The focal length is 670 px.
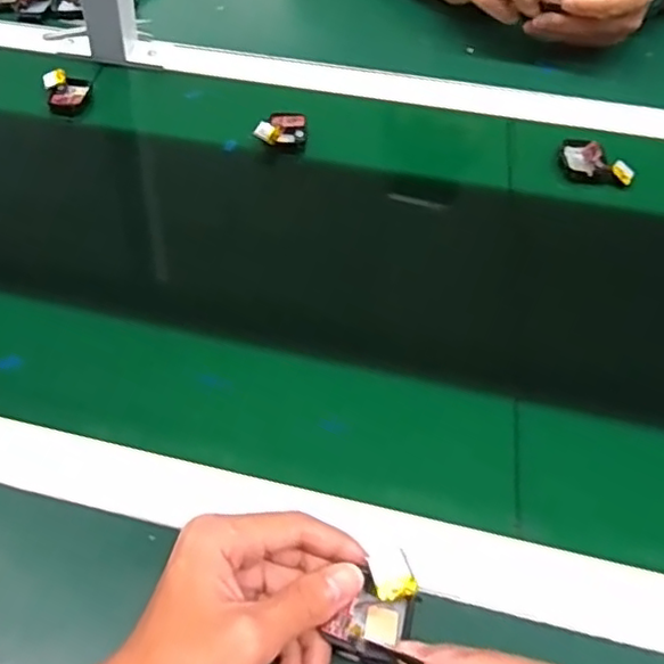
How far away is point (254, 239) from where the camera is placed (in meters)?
0.633

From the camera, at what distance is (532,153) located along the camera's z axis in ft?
2.037

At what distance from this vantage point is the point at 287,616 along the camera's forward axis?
32.1 centimetres

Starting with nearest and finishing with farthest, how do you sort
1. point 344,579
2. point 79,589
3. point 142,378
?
point 344,579 < point 79,589 < point 142,378

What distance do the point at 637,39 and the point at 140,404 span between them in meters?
0.644

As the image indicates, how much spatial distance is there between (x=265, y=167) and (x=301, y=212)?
0.177 feet

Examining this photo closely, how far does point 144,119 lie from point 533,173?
0.375 metres

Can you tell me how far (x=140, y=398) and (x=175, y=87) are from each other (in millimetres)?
329

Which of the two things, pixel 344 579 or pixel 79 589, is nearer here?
pixel 344 579

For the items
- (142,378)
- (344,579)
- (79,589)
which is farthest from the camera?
(142,378)

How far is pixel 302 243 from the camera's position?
639 mm

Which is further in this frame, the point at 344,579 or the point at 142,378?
the point at 142,378

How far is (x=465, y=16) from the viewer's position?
733mm

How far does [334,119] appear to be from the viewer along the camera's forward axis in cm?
63.3

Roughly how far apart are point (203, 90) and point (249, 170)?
110 mm

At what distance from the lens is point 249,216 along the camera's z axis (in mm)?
623

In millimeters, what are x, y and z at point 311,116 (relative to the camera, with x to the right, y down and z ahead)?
(-22, -208, 632)

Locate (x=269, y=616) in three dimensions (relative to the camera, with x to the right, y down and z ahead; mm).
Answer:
(-31, 127, 314)

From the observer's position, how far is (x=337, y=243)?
2.100 feet

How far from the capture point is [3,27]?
650mm

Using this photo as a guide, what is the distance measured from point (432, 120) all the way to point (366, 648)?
1.526ft

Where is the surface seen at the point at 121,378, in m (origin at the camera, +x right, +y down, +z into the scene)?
(-0.159, 0.034, 0.488)
